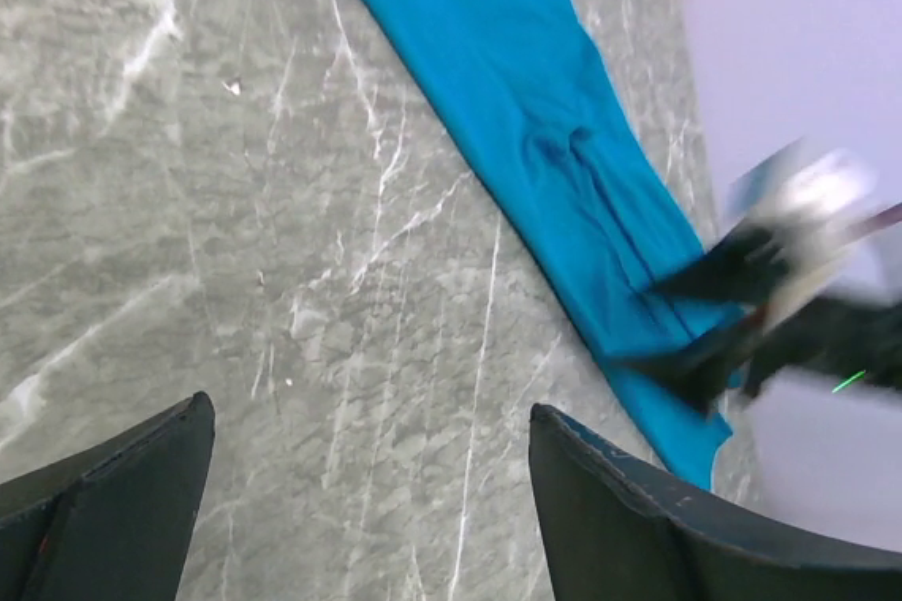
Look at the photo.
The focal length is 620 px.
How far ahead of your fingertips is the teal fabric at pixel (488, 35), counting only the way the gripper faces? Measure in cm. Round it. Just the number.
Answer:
39
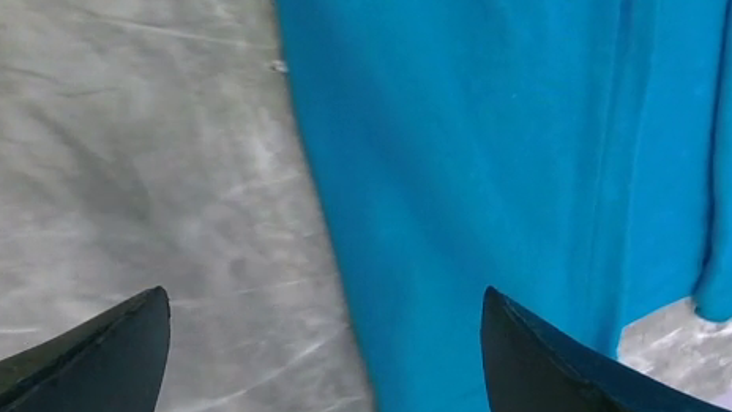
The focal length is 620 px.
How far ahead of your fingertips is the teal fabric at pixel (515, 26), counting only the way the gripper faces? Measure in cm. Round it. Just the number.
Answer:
6
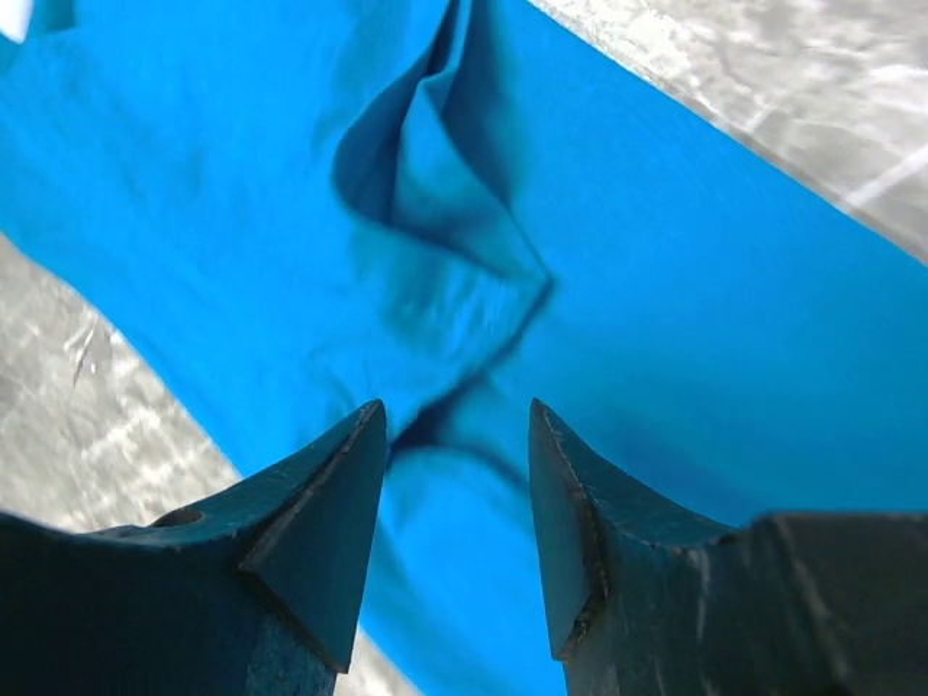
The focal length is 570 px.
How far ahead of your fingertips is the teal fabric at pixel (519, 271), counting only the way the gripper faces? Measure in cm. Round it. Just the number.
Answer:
5
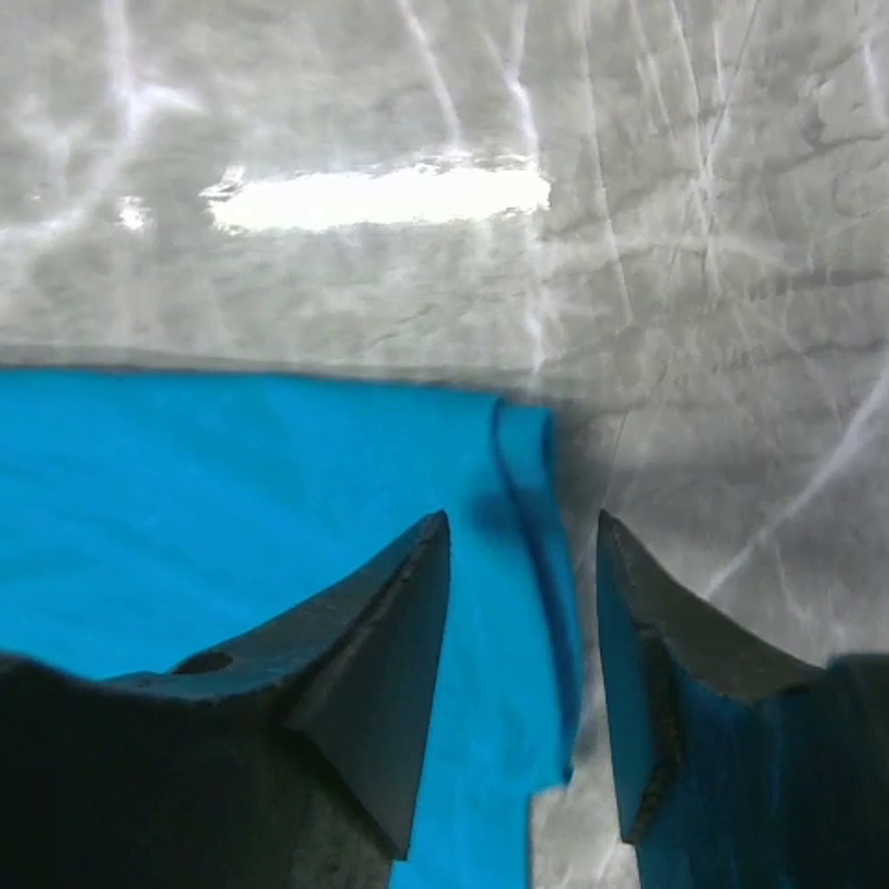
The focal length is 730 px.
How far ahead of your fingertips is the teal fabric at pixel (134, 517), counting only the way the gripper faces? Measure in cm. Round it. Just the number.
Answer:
3
